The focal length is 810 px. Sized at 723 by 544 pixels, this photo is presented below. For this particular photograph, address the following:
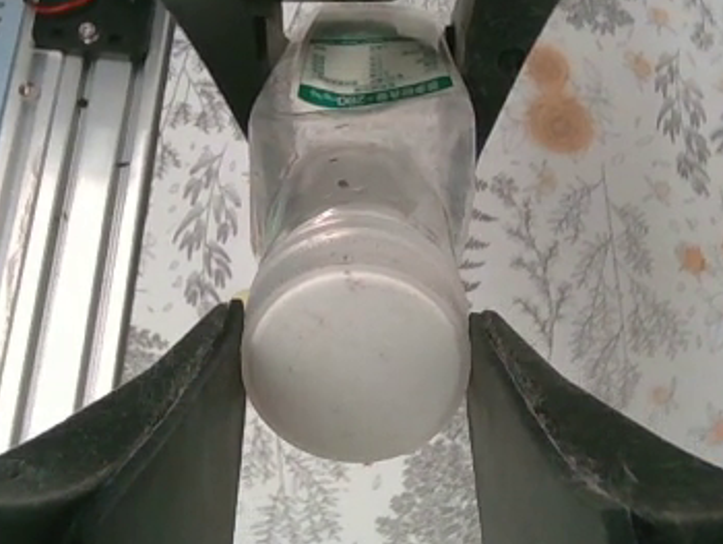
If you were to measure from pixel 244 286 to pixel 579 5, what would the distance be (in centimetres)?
30.6

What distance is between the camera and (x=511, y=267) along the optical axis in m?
0.492

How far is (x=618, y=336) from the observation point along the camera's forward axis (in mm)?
486

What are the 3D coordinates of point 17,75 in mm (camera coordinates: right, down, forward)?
(-212, -121, 495)

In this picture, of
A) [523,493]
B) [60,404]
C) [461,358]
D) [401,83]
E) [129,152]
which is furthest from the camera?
[129,152]

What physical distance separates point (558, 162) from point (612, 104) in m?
0.061

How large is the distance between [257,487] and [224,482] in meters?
0.330

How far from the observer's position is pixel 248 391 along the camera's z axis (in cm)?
14.0

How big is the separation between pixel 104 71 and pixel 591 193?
0.317 metres

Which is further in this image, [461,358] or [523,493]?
[461,358]

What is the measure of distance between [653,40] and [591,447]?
53.5 centimetres

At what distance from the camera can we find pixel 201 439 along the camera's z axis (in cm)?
10.4

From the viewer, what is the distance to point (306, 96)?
8.05 inches

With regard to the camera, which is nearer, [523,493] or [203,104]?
[523,493]

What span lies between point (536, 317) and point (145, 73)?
0.284 meters

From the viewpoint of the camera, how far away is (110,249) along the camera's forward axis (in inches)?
18.47

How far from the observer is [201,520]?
0.345 ft

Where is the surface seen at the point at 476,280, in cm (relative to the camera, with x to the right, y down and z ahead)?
(6.8, 0.5, 48.7)

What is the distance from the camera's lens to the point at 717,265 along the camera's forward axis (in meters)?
0.507

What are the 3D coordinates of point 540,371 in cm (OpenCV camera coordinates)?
(2.4, 1.3, 11.1)

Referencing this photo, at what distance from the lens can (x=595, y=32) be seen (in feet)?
1.810

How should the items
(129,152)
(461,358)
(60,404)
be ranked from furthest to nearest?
(129,152)
(60,404)
(461,358)

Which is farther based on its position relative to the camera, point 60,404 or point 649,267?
point 649,267
